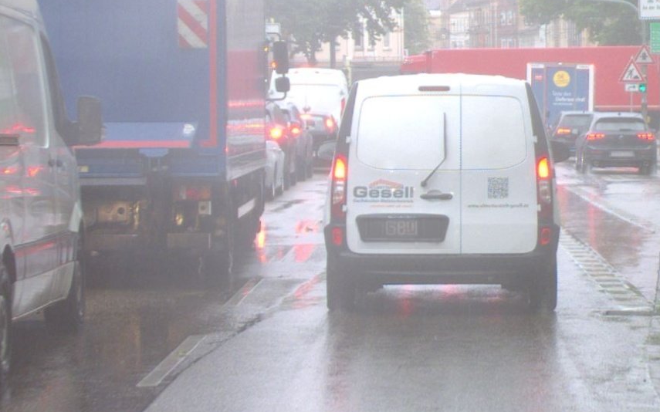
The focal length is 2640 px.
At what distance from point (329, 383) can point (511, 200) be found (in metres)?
3.54

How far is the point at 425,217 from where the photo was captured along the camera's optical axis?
63.0ft

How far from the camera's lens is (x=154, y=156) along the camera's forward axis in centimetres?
2230

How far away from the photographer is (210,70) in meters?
22.2

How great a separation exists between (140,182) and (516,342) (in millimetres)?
4459

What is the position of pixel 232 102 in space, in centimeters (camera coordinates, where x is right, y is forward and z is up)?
(-81, 2228, 87)

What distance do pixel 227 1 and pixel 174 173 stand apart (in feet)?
4.96

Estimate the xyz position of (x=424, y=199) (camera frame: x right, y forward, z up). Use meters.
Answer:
(0.68, 19.22, 0.05)

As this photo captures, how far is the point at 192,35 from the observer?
2222 cm

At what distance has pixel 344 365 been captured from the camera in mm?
22220

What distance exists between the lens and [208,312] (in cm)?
2226

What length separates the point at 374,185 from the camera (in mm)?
19257

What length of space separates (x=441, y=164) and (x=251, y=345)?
3842 millimetres

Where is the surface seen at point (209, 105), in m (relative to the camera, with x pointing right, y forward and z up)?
(-1.01, 22.27, 0.84)

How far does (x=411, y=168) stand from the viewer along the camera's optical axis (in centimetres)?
1919

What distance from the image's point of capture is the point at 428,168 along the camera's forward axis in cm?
1916
